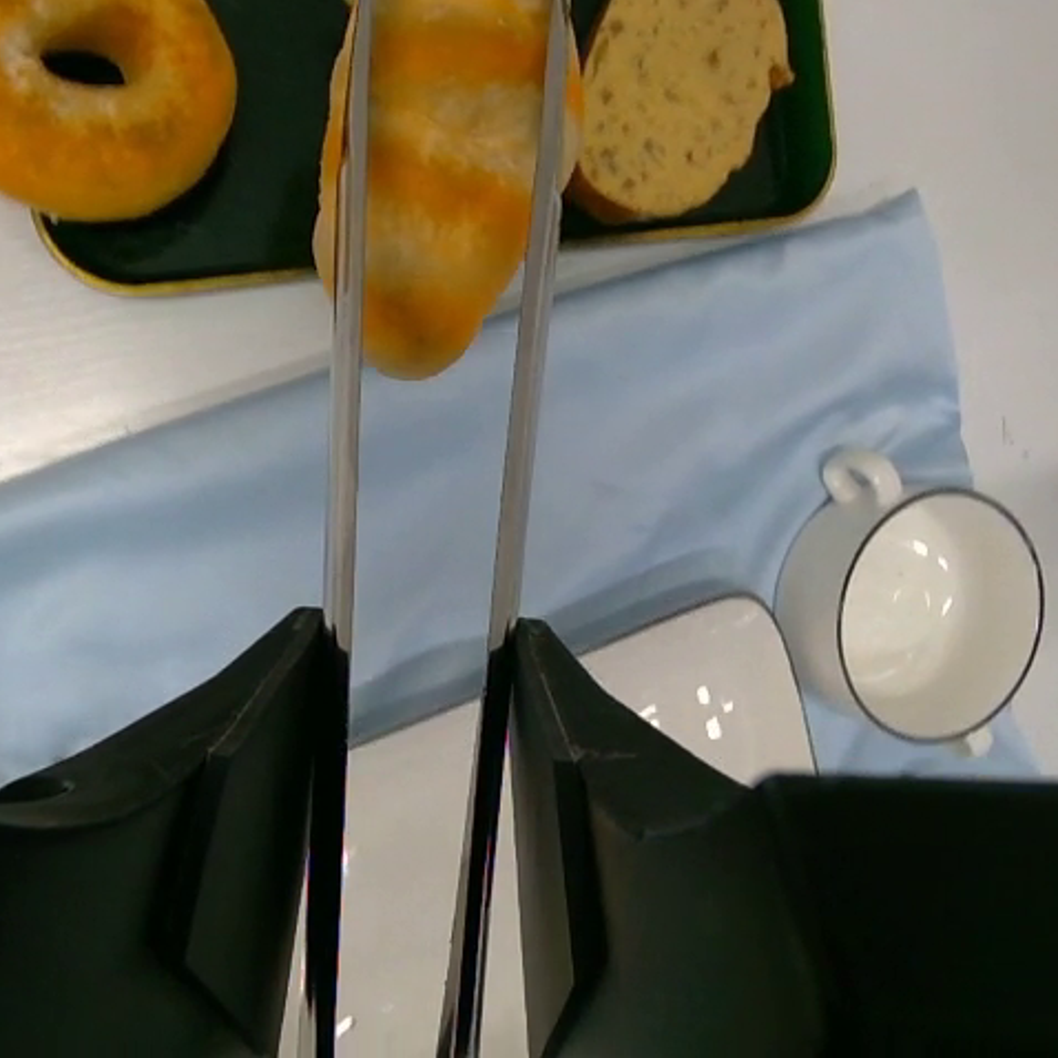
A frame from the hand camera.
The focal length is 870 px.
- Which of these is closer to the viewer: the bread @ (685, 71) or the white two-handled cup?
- The bread is nearer the lens.
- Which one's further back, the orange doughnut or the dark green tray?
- The dark green tray is further away.
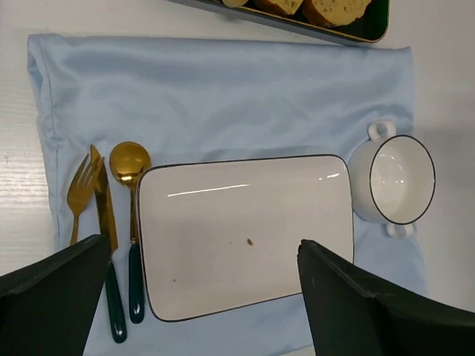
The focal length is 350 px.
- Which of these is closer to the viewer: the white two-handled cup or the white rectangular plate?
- The white rectangular plate is nearer the lens.
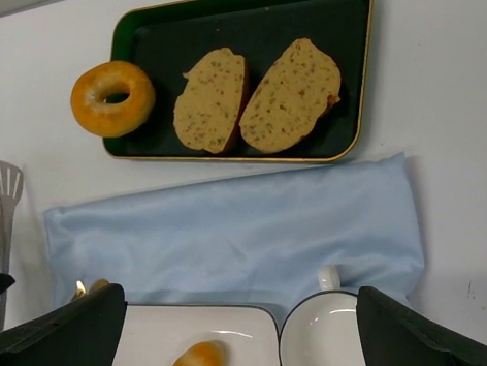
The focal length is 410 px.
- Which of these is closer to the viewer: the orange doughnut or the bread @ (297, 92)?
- The bread is nearer the lens.
